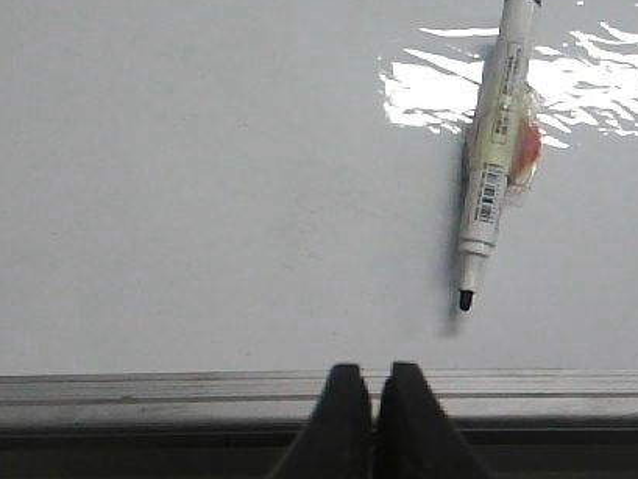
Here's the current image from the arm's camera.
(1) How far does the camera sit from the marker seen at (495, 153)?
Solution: ~29 centimeters.
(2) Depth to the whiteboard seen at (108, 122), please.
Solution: ~33 centimeters.
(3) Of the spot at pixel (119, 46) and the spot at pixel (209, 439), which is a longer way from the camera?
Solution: The spot at pixel (119, 46).
